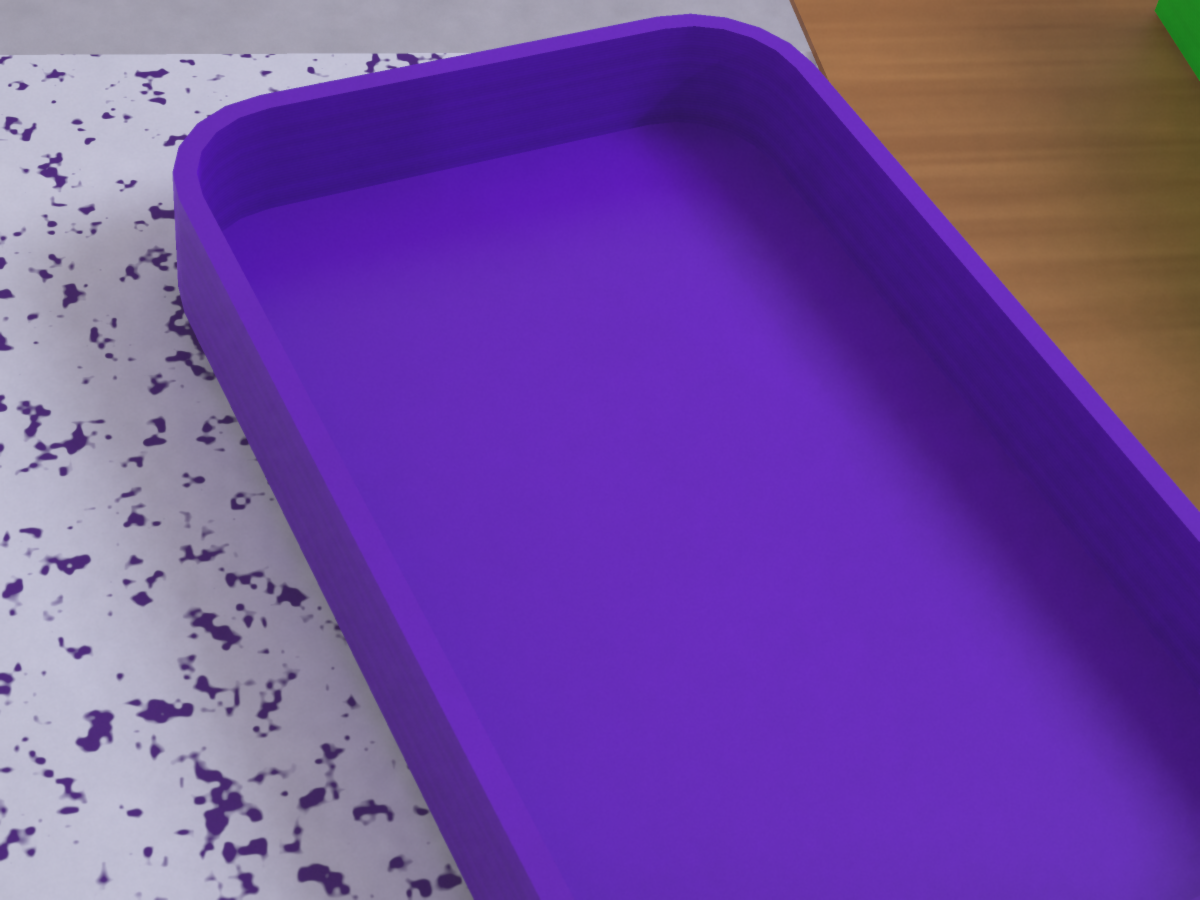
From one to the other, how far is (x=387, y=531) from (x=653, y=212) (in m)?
0.096

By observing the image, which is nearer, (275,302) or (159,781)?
(159,781)

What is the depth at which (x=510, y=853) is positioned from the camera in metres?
0.255

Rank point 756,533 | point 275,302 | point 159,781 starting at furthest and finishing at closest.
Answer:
point 275,302, point 756,533, point 159,781

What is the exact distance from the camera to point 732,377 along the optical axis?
1.146 feet

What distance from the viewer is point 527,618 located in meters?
0.308

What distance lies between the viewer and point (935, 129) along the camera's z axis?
41.1 cm

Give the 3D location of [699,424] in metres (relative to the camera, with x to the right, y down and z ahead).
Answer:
(0.017, -0.004, 0.340)

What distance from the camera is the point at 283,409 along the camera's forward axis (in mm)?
302

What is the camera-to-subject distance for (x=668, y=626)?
310mm

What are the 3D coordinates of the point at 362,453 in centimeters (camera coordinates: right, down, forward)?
(-4.0, 0.1, 32.6)

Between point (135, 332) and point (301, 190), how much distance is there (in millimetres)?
43

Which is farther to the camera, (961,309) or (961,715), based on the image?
(961,309)

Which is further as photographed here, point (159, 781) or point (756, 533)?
point (756, 533)

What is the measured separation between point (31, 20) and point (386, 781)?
47.94 inches

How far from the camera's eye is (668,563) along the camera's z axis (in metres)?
0.319

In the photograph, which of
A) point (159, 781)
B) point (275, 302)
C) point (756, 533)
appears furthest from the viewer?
point (275, 302)

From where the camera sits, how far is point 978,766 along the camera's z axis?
0.299 metres

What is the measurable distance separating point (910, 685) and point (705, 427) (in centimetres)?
6.0

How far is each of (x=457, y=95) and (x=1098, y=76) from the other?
0.498ft

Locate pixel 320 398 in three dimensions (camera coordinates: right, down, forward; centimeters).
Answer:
(-4.8, -0.9, 33.4)

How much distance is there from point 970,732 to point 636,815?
5.6cm

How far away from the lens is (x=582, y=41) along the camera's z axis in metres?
0.372
